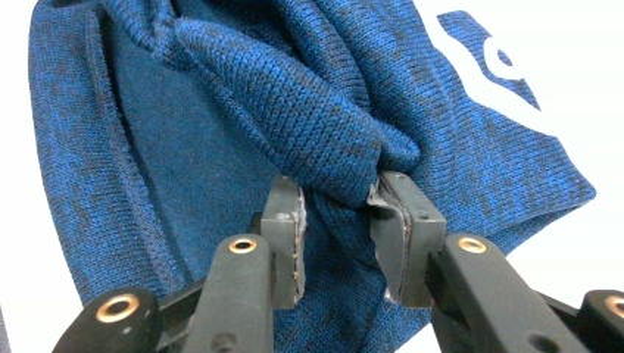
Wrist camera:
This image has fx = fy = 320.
Prompt: Can you tell how far the knit at (309, 140) is from the camera? Round it.
Response: 8 centimetres.

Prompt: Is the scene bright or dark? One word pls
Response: Bright

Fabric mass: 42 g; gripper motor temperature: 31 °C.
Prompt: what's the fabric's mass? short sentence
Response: The fabric's mass is 42 g.

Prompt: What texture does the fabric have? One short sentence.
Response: It has a fine ribbed knit texture with lighter and darker flecks.

Prompt: The knit at (309, 140) is how far from the spot at (437, 113)? Round it.
Response: 4 centimetres.

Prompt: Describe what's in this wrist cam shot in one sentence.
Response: A robot gripper with dark grey fingers is at a bunched-up blue knit fabric with a white marking, lying on a white surface.

Prompt: Does the spot at (22, 246) lie farther from the camera than the spot at (311, 50)?
Response: Yes.

